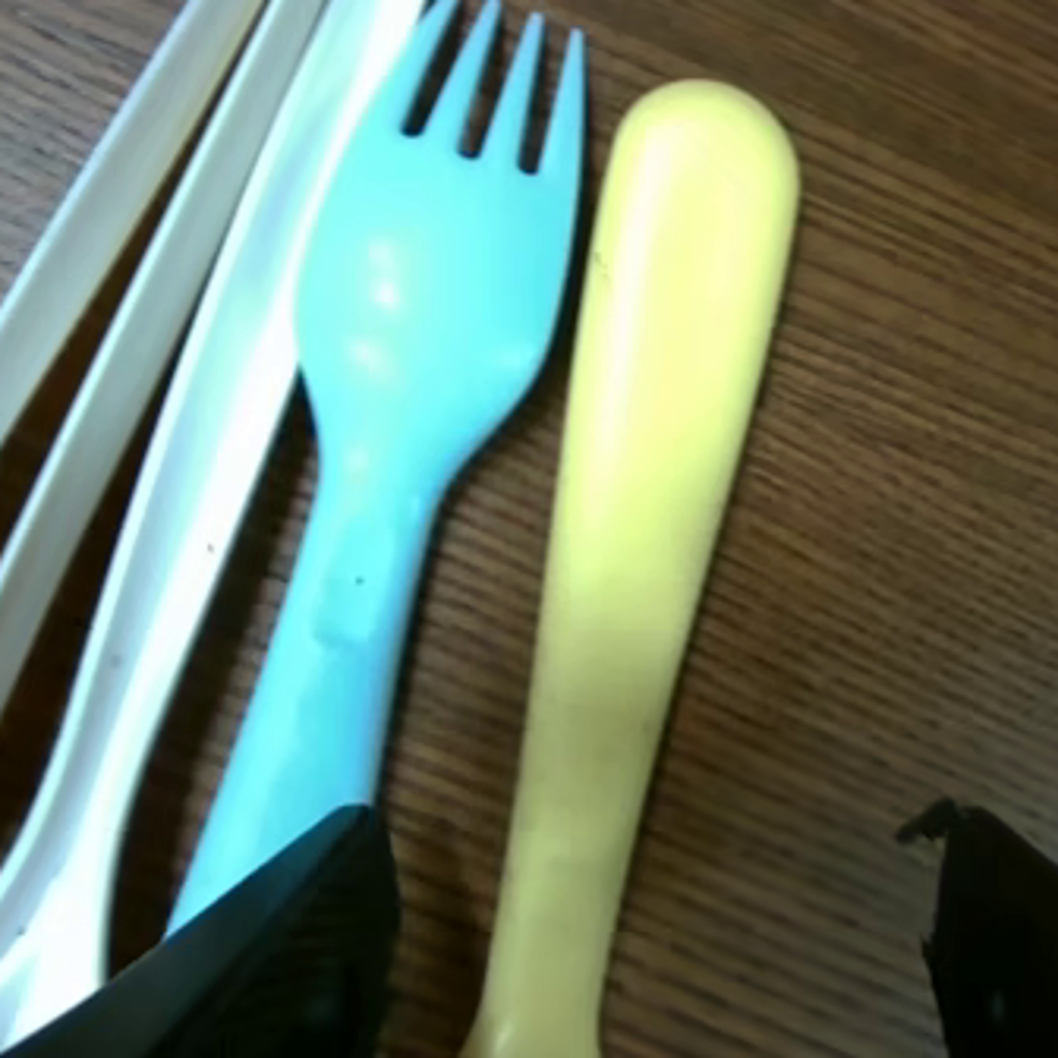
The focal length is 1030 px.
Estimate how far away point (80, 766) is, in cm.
9.6
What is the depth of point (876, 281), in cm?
12.4
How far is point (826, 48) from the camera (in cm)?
12.6
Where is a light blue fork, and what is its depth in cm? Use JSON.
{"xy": [404, 398], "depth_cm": 10.5}
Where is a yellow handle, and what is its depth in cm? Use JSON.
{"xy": [643, 524], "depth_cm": 11.0}
